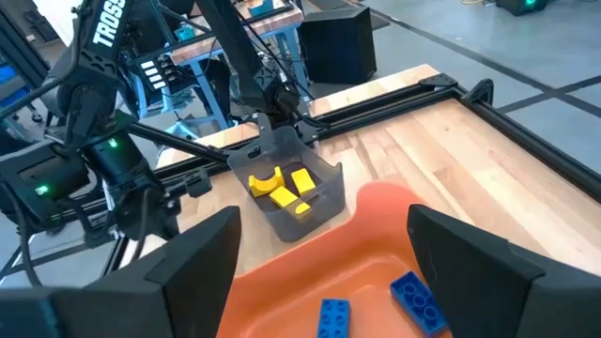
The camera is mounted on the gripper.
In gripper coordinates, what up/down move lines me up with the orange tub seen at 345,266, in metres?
Down by 0.207 metres
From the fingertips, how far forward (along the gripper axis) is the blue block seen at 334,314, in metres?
0.170 metres
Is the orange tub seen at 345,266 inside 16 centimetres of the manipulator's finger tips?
No
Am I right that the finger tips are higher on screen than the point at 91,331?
Yes
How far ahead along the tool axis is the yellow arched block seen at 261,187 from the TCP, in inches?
15.9 inches
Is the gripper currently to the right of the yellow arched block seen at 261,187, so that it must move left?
Yes
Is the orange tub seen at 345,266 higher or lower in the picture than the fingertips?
Lower
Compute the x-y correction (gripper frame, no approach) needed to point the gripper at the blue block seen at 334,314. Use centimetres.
Right by 2.9 centimetres and down by 22.9 centimetres
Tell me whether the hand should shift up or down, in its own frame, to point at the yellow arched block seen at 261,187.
Down
